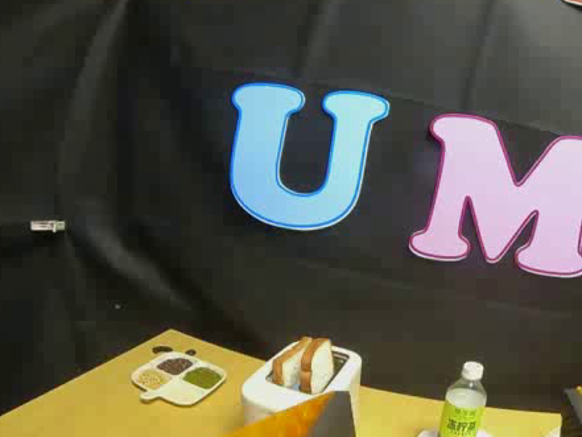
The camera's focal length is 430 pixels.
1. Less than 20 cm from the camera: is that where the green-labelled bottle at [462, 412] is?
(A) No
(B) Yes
(A) No
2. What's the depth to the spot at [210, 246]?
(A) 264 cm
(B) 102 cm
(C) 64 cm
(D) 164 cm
(B) 102 cm
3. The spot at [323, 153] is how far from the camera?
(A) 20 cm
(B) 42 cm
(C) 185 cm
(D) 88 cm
(D) 88 cm
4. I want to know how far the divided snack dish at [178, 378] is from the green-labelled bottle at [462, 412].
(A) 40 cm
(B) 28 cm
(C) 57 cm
(C) 57 cm
